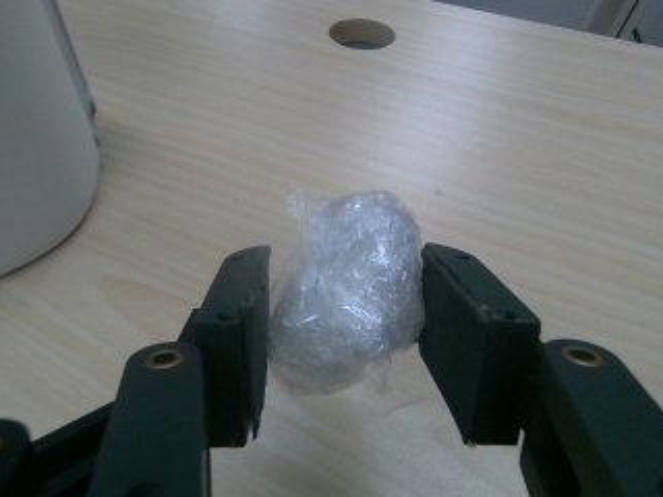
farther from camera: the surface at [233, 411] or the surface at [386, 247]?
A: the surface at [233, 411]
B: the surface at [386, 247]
B

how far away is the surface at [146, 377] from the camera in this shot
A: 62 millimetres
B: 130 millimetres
A

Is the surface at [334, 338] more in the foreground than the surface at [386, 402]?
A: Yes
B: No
A

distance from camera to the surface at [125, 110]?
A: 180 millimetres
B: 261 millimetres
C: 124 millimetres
B

